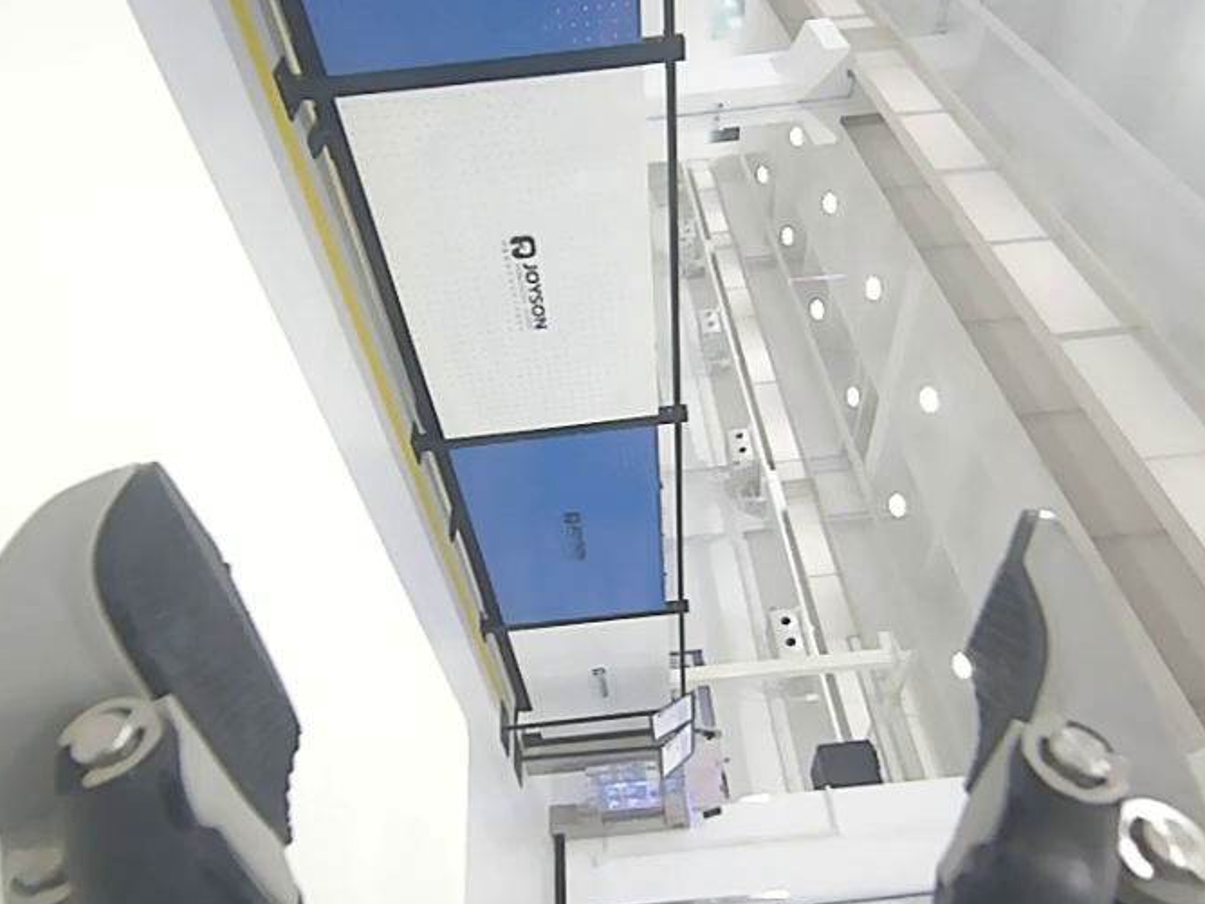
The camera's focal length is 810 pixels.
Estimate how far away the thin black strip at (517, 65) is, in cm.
207.3
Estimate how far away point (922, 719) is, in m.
5.662
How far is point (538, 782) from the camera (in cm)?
475.2
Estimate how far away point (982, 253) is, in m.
4.883
